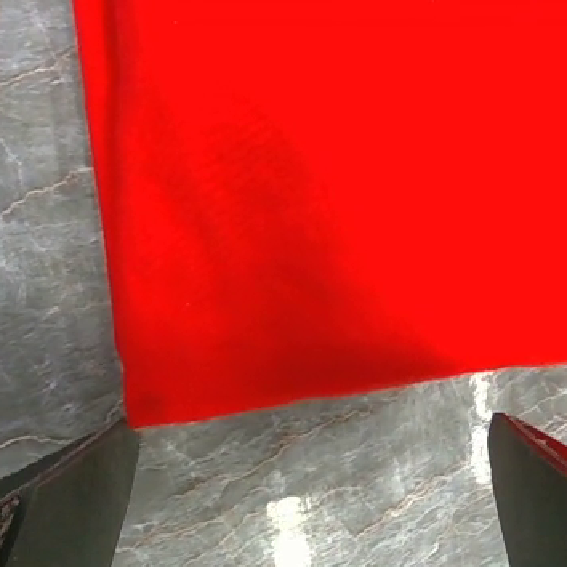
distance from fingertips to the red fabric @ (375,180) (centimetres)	6.7
